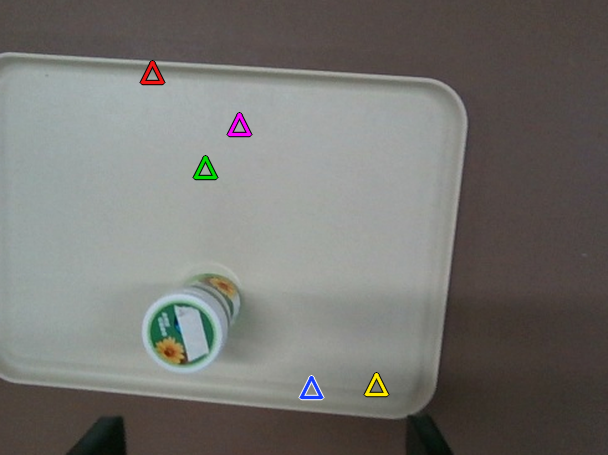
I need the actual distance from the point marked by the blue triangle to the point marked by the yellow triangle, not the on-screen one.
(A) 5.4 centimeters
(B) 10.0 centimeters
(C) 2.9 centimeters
A
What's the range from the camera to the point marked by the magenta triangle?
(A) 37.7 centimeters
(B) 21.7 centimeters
A
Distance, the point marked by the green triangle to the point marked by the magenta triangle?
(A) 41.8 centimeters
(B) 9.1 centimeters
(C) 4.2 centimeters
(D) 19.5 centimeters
C
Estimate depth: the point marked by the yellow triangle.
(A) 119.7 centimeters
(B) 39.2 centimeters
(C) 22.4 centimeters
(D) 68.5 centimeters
B
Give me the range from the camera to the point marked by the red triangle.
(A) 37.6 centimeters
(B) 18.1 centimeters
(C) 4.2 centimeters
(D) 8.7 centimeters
A
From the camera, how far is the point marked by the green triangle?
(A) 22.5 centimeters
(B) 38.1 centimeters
B
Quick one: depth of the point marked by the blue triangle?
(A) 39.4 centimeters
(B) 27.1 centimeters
A
